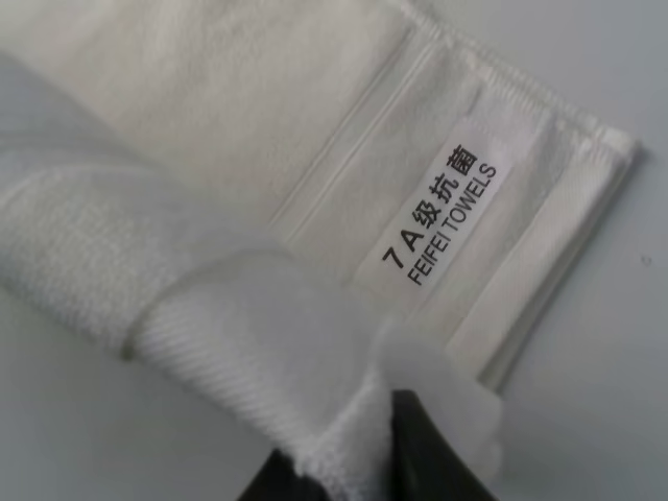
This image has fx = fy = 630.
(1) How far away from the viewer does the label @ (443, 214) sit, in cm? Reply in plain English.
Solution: The distance between the lens and the label @ (443, 214) is 27.2 centimetres.
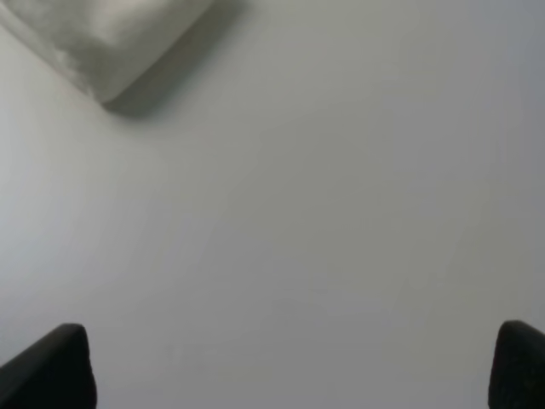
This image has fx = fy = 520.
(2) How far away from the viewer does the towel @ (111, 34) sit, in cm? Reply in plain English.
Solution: The distance between the lens and the towel @ (111, 34) is 43.9 centimetres.
